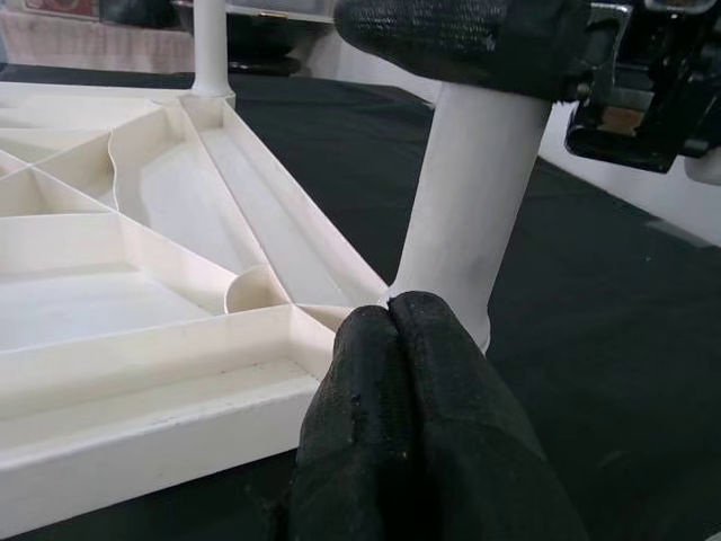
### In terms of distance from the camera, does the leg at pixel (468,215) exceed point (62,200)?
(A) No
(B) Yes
(A) No

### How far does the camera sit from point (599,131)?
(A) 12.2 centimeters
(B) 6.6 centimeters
(A) 12.2 centimeters

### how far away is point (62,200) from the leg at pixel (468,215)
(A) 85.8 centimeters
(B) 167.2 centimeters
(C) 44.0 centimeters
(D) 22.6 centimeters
(D) 22.6 centimeters

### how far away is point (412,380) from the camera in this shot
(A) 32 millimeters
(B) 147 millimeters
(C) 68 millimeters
(C) 68 millimeters

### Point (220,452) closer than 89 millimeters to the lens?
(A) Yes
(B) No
(B) No

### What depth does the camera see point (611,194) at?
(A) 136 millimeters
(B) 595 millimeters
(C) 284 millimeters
(B) 595 millimeters

